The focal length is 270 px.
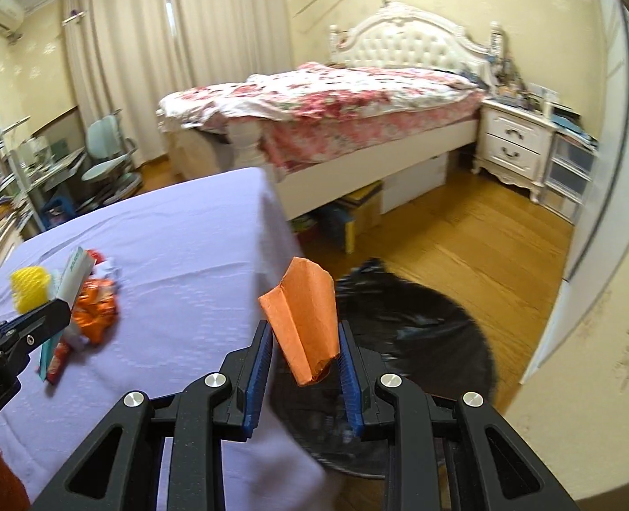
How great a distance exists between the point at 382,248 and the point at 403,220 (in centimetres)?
24.9

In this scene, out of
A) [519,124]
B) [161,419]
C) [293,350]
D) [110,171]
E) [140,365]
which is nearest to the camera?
[161,419]

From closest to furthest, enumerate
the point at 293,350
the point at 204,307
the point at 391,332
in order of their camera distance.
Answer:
the point at 293,350
the point at 204,307
the point at 391,332

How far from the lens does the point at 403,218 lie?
1.291 metres

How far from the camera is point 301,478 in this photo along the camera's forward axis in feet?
0.556

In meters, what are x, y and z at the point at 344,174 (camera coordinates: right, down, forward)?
(0.113, -0.301, 0.978)

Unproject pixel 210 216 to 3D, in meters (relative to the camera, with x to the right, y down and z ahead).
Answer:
(-0.130, -0.049, 0.325)

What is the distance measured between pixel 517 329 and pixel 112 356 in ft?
3.580

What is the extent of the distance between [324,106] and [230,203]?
58.0 centimetres

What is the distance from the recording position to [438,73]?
132.1cm

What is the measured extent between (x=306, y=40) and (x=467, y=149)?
8.132ft

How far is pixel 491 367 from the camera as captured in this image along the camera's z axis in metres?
0.254

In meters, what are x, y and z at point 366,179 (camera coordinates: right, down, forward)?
(0.214, -0.309, 1.069)

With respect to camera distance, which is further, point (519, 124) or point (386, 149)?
point (519, 124)

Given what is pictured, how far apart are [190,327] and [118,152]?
2.569 metres

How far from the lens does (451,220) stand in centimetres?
125.8

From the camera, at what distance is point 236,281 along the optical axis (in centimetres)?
23.2

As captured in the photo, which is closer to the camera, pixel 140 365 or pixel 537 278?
pixel 140 365

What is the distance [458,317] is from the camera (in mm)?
327

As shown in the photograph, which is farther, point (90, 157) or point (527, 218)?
point (90, 157)

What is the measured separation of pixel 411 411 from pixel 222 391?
55 millimetres

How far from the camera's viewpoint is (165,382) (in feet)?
0.522

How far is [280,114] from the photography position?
646mm
